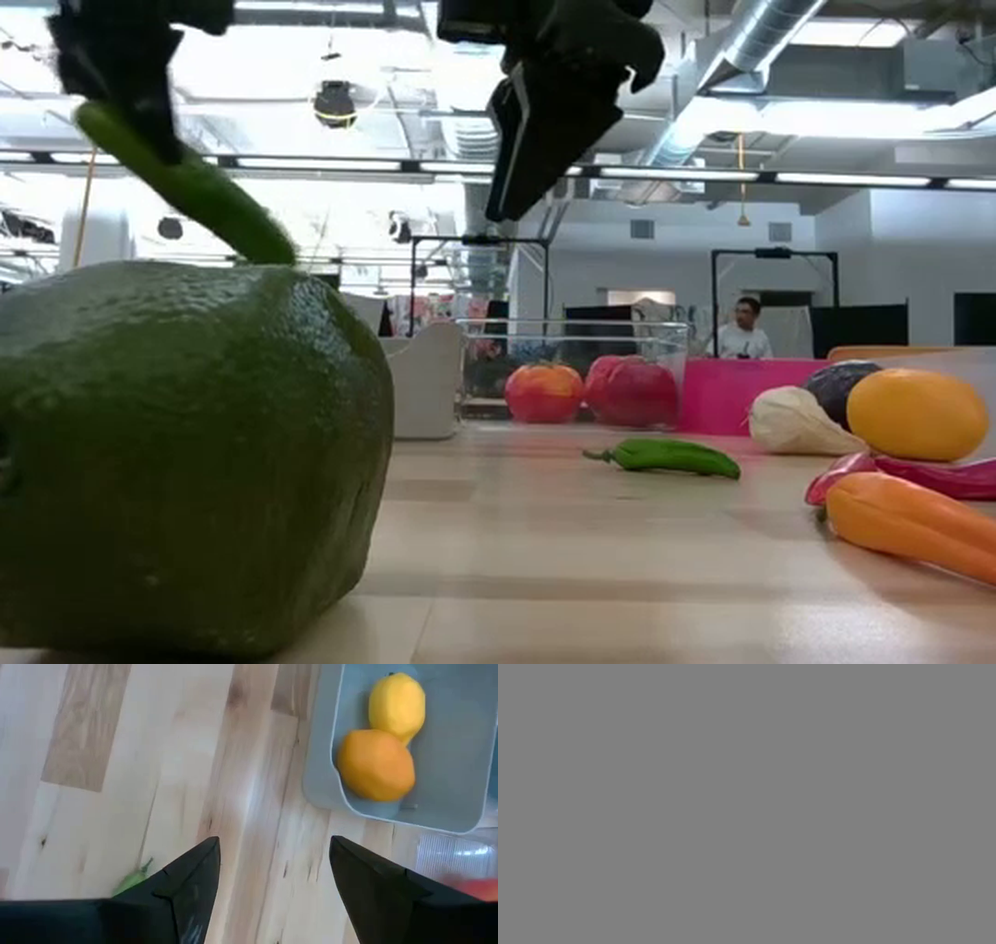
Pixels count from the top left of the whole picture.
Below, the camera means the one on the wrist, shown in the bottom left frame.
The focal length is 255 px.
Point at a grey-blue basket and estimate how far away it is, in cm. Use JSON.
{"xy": [435, 780], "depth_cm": 25.3}
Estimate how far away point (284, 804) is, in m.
0.256
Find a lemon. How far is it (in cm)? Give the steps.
Position in the image: (397, 699)
Edges: (371, 691), (424, 719)
Span in the image = √((424 − 371)² + (719 − 691)²) = 60 px
Actual span ≈ 5.7 cm
Distance from the camera = focal length × actual span ÷ span in the image = 255 × 5.7 ÷ 60 = 24.2 cm
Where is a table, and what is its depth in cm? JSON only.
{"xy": [156, 757], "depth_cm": 22.7}
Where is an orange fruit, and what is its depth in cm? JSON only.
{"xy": [375, 763], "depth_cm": 22.0}
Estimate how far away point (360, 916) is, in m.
0.083
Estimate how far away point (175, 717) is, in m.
0.231
